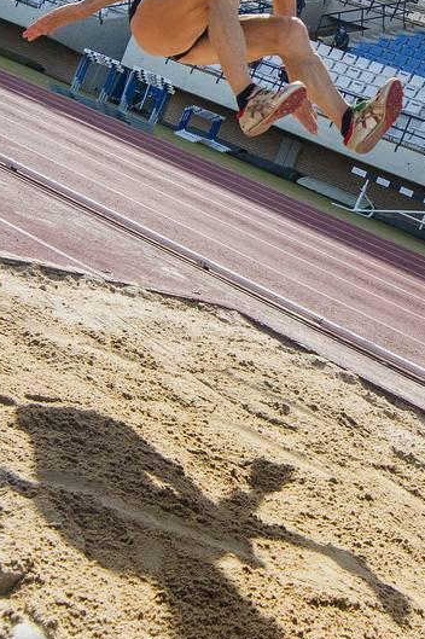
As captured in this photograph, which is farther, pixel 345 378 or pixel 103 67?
pixel 103 67

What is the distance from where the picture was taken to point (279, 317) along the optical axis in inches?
250

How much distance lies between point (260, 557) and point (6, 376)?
3.84 feet

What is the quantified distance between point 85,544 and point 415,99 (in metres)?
19.8

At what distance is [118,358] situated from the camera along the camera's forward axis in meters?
4.28

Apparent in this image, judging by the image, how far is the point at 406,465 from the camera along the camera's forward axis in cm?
434

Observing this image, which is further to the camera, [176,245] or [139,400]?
[176,245]

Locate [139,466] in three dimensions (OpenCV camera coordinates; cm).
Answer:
(-24, 48, 326)

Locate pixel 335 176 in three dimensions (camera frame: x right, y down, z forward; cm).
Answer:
(264, -307, 2108)

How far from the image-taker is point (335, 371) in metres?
5.39

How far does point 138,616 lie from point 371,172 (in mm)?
18601

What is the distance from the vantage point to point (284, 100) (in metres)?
3.96

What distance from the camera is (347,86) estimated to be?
21165 mm

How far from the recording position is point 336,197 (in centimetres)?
2014

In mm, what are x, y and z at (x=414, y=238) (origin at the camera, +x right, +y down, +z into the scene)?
(3924, -1571, 19069)

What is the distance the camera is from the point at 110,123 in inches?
708

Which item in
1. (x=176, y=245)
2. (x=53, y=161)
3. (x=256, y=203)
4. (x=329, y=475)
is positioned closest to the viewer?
(x=329, y=475)

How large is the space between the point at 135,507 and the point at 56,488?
257 mm

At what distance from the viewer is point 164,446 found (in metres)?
3.54

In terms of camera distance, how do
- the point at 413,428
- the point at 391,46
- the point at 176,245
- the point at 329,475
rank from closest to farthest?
1. the point at 329,475
2. the point at 413,428
3. the point at 176,245
4. the point at 391,46

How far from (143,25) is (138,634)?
2828 mm

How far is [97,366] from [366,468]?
1.17 meters

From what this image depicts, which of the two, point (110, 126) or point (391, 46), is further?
point (391, 46)
